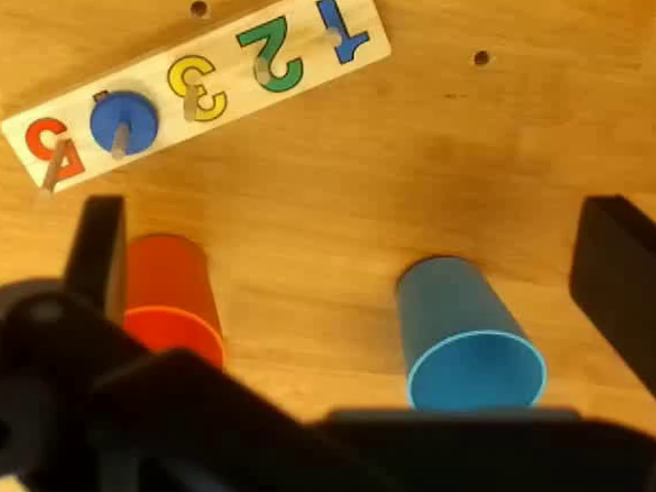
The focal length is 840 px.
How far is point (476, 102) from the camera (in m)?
0.480
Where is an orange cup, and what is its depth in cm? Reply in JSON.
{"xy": [170, 312], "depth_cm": 47.2}
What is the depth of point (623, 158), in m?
0.496
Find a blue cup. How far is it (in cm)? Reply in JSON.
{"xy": [474, 364], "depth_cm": 50.9}
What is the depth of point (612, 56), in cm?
46.6
